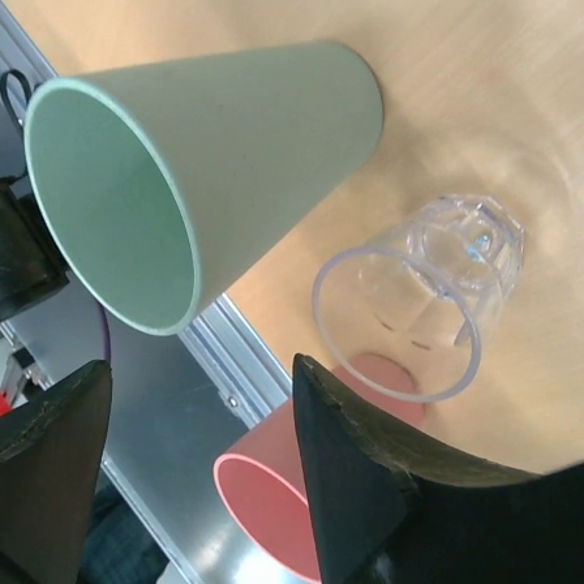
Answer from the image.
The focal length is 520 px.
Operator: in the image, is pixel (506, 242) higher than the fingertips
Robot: yep
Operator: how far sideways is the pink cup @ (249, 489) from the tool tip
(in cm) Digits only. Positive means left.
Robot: -2.1
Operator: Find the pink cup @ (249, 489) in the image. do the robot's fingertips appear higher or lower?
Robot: higher
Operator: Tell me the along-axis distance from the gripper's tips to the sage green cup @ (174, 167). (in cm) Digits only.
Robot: 2.8
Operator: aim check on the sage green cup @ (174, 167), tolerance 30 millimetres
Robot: nope
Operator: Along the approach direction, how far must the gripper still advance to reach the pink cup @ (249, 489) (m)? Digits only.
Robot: 0.017
